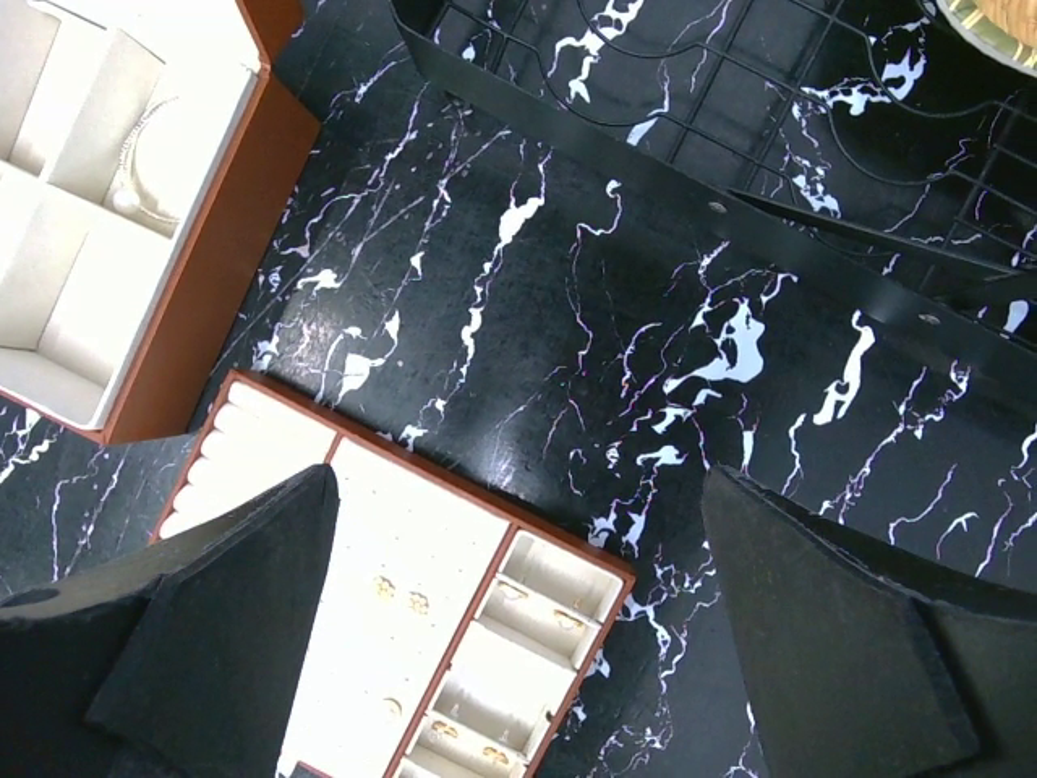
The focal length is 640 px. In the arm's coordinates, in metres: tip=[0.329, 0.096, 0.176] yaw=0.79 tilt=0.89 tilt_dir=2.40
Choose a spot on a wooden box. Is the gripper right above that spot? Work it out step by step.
Wooden box: at (156, 96)
Spot straight below the gripper: (538, 442)
Offset right in the image ~ -0.189 m
Offset up in the image ~ 0.173 m
Image right, in the arm's axes = (cos(yaw), sin(yaw)) = (cos(0.79), sin(0.79)) = (0.704, 0.710)
Image up, in the arm's axes = (-sin(yaw), cos(yaw)) = (-0.710, 0.704)
Move = offset right * image right + offset up * image up = -0.189 * (0.704, 0.710) + 0.173 * (-0.710, 0.704) = (-0.256, -0.012) m
Target = tip + move = (0.329, 0.096) + (-0.256, -0.012) = (0.073, 0.084) m
Distance to move = sqrt((-0.256)**2 + (-0.012)**2) = 0.256 m
Lined up (within 0.02 m)? 0.256 >= 0.02, so no
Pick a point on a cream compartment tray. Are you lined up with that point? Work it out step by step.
Cream compartment tray: at (465, 615)
Spot straight below the gripper: (538, 442)
Offset right in the image ~ -0.034 m
Offset up in the image ~ -0.079 m
Image right, in the arm's axes = (cos(yaw), sin(yaw)) = (cos(0.79), sin(0.79)) = (0.704, 0.710)
Image up, in the arm's axes = (-sin(yaw), cos(yaw)) = (-0.710, 0.704)
Move = offset right * image right + offset up * image up = -0.034 * (0.704, 0.710) + (-0.079) * (-0.710, 0.704) = (0.032, -0.080) m
Target = tip + move = (0.329, 0.096) + (0.032, -0.080) = (0.361, 0.016) m
Distance to move = sqrt(0.032**2 + (-0.080)**2) = 0.086 m
Lined up (within 0.02 m)? 0.086 >= 0.02, so no
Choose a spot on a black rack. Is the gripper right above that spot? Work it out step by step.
Black rack: at (697, 109)
Spot straight below the gripper: (538, 442)
Offset right in the image ~ 0.078 m
Offset up in the image ~ 0.160 m
Image right, in the arm's axes = (cos(yaw), sin(yaw)) = (cos(0.79), sin(0.79)) = (0.704, 0.710)
Image up, in the arm's axes = (-sin(yaw), cos(yaw)) = (-0.710, 0.704)
Move = offset right * image right + offset up * image up = 0.078 * (0.704, 0.710) + 0.160 * (-0.710, 0.704) = (-0.059, 0.168) m
Target = tip + move = (0.329, 0.096) + (-0.059, 0.168) = (0.270, 0.264) m
Distance to move = sqrt((-0.059)**2 + 0.168**2) = 0.178 m
Lined up (within 0.02 m)? 0.178 >= 0.02, so no
